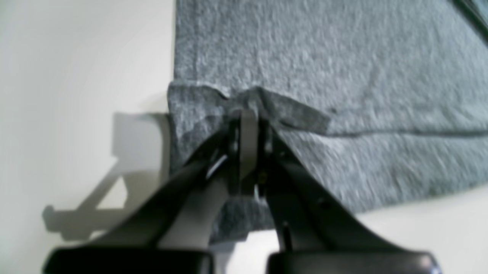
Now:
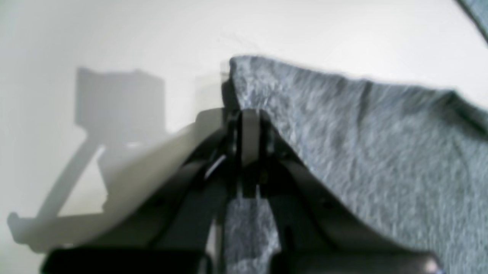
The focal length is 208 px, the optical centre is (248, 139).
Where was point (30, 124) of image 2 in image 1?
[112, 66]
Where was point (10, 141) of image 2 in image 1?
[99, 76]
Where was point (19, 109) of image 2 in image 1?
[106, 57]
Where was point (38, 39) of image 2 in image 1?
[119, 18]
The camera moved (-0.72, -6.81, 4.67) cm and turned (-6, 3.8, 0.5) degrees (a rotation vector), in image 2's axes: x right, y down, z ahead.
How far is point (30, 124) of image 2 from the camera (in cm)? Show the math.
In image 1: (112, 66)
Lens distortion: small
With the camera's turn undone = (112, 66) rotated by (6, -3.8, -0.5) degrees = (84, 38)
Disparity in y = 38 - 124 = -86 px
Pixels from centre = 38 - 139 = -101 px
Depth = (focal length * move down - pixels from centre * move ahead) / disparity = (208 * (-6.81) - (-101) * 4.67) / (-86) = (-1416.48 - (-471.67)) / (-86) = -944.81 / (-86) = 11.0 cm
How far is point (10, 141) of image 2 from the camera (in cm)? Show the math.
In image 1: (99, 76)
Lens distortion: too large to triangulate
Estimated depth: about 10.5 cm
